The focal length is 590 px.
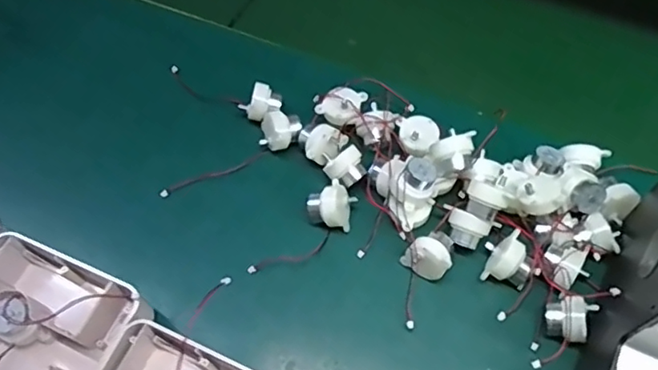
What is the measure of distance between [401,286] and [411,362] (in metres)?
0.06

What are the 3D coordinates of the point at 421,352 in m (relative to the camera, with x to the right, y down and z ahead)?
(0.068, 0.122, 0.419)

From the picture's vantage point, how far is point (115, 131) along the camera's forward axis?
809 millimetres

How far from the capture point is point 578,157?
0.46 metres

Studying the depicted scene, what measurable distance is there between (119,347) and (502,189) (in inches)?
11.42

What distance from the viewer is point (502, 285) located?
1.436 ft

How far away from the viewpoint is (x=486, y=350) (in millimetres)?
421

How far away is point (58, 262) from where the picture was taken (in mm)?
420

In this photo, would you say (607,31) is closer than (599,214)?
No

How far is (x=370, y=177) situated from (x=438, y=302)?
11.1 cm

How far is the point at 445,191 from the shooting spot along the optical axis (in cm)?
45.8

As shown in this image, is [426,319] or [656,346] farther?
[426,319]

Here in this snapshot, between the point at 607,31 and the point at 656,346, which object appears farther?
the point at 607,31

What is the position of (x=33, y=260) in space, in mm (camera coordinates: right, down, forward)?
(-229, 59, 455)

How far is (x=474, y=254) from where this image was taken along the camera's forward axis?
17.57 inches

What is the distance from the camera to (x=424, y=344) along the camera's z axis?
16.59 inches

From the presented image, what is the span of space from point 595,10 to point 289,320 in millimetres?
633

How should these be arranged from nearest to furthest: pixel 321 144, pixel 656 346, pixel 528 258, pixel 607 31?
pixel 656 346, pixel 528 258, pixel 321 144, pixel 607 31

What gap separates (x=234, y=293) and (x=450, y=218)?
7.00 inches

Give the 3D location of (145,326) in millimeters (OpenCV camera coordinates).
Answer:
(-124, 96, 393)

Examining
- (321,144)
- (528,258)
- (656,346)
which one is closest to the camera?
(656,346)

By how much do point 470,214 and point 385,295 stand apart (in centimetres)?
8.8

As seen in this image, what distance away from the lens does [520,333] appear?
1.378 feet
